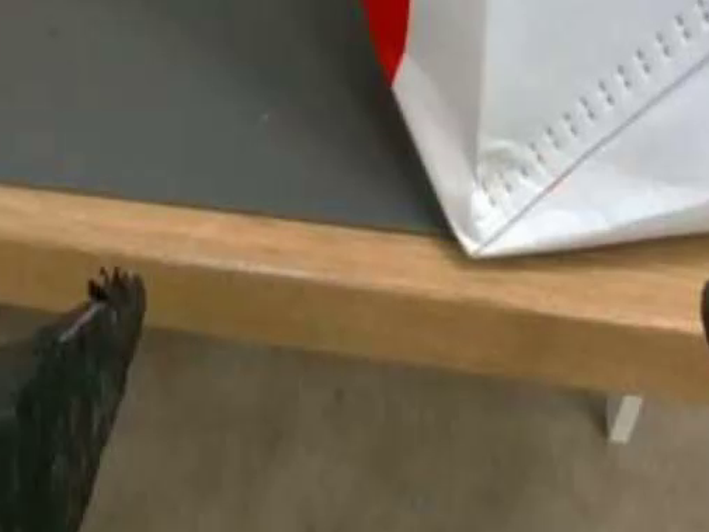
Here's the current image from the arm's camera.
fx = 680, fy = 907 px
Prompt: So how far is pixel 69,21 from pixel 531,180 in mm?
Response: 194mm

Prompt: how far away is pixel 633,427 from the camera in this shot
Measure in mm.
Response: 1111mm

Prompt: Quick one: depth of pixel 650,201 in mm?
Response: 208mm

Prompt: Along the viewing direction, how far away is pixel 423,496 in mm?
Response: 1029mm

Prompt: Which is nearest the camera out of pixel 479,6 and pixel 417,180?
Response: pixel 479,6

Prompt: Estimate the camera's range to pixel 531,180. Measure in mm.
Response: 203mm

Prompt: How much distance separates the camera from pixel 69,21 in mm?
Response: 281mm

